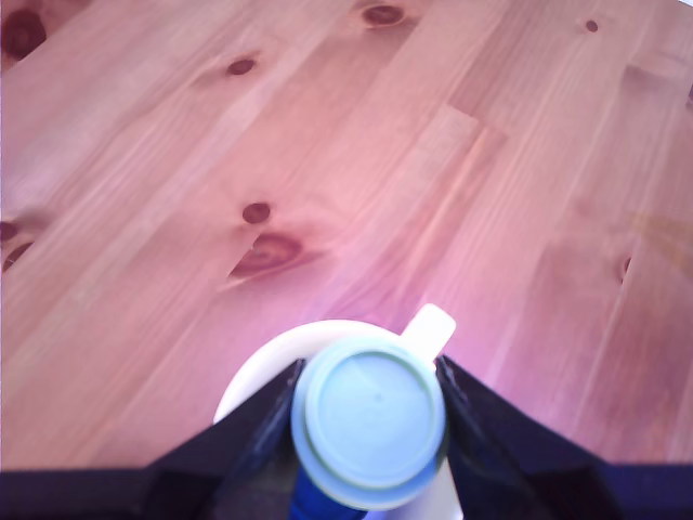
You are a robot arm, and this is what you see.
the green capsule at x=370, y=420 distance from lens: 10 centimeters.
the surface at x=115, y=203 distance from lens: 27 centimeters.
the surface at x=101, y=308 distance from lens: 24 centimeters.
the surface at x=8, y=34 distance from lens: 31 centimeters.
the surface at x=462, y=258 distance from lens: 27 centimeters.
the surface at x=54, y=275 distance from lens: 25 centimeters.
